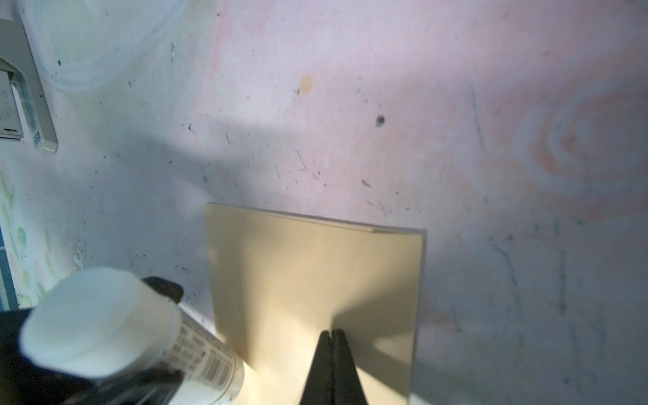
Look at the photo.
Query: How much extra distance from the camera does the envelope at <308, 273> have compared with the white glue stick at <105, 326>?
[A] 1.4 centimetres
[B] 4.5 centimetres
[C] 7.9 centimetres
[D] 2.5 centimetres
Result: [B] 4.5 centimetres
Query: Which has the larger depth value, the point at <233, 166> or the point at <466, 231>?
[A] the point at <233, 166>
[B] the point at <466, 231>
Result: [A] the point at <233, 166>
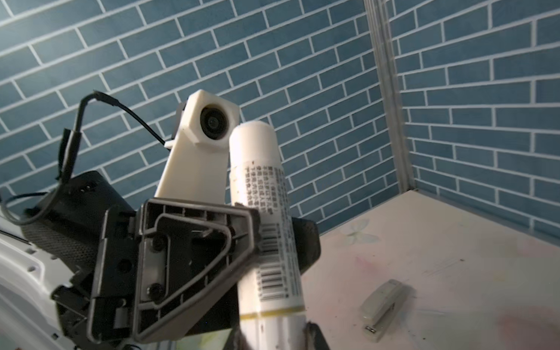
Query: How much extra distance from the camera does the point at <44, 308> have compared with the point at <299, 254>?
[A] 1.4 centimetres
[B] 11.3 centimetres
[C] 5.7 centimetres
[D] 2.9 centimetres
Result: [B] 11.3 centimetres
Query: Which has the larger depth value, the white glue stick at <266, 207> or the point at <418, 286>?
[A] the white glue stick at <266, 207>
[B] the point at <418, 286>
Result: [B] the point at <418, 286>
